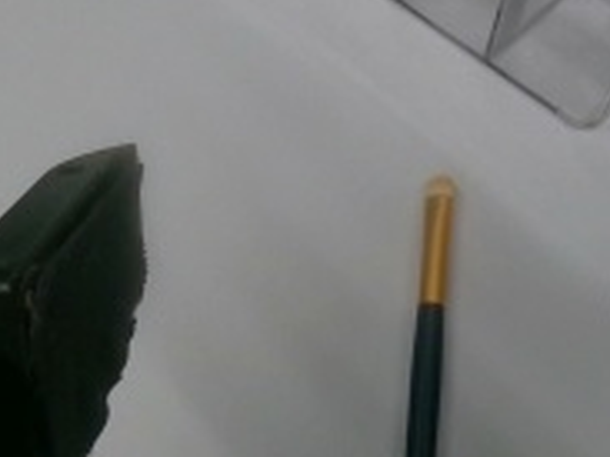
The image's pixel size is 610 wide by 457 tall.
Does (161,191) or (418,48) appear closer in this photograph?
(161,191)

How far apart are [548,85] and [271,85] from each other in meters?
0.092

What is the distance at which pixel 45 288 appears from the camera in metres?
0.070

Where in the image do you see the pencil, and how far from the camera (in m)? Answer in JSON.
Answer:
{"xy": [425, 348], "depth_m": 0.200}

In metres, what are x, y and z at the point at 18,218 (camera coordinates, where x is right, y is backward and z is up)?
(-0.031, -0.078, 0.001)

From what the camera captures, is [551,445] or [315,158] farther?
[315,158]

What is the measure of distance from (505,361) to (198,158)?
0.365 ft

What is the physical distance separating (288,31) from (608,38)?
109mm

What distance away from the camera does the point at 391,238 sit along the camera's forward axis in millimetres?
220

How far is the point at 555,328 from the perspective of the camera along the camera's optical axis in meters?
0.206

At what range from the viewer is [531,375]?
20.0 cm

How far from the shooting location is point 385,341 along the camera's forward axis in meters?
0.206

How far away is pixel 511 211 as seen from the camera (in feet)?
0.731

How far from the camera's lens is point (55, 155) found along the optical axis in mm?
234

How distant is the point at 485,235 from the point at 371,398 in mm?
60

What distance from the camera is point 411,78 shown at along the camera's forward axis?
0.248 m

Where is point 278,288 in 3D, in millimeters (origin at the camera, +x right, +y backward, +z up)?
(-8, -213, -17)

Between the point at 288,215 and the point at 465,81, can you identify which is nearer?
the point at 288,215
